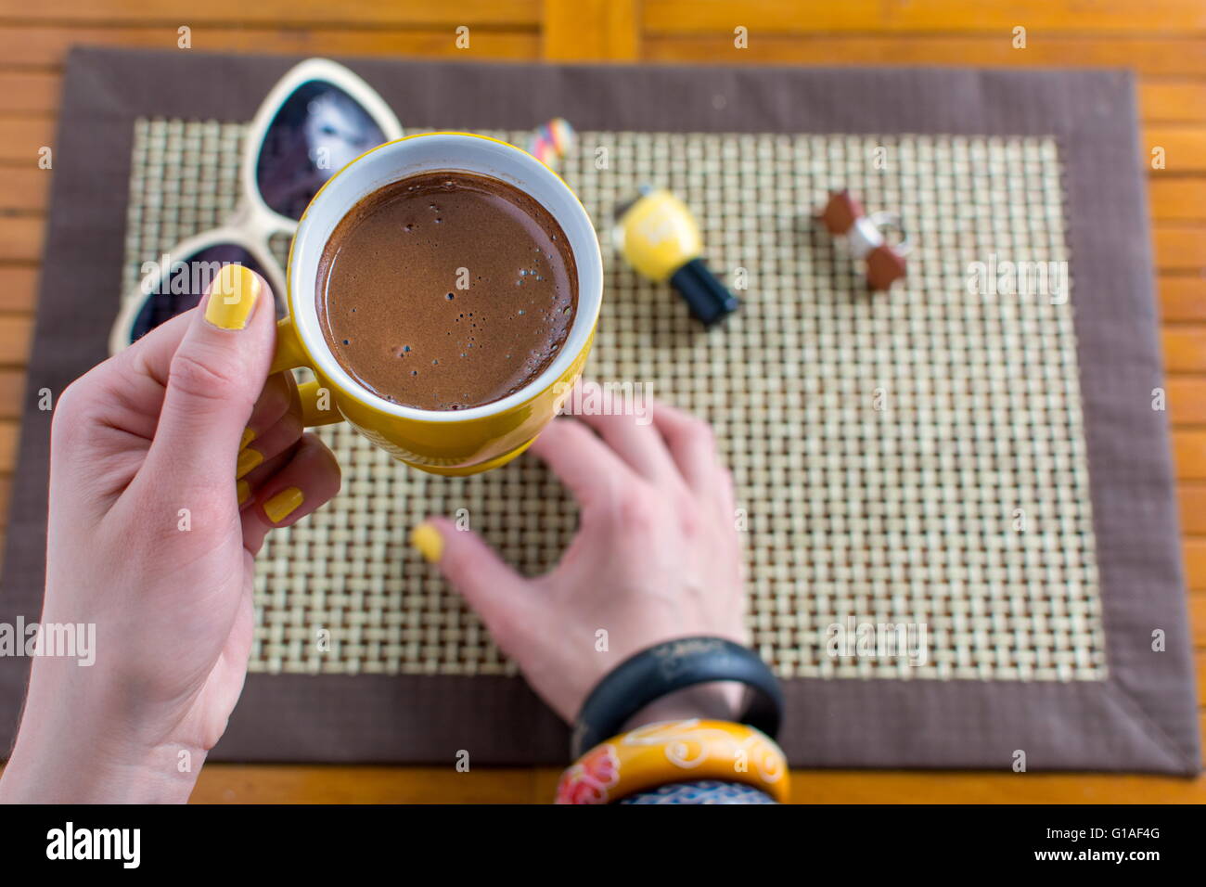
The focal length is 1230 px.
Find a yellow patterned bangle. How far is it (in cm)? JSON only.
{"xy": [674, 762], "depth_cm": 39.4}
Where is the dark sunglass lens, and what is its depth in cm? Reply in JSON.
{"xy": [312, 145], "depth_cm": 46.1}
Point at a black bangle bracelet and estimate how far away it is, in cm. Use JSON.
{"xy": [672, 678], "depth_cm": 41.4}
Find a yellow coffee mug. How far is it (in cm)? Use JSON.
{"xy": [409, 422], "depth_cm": 29.8}
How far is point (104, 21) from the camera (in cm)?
50.3
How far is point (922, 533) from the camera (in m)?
0.470
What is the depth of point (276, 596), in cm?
45.5
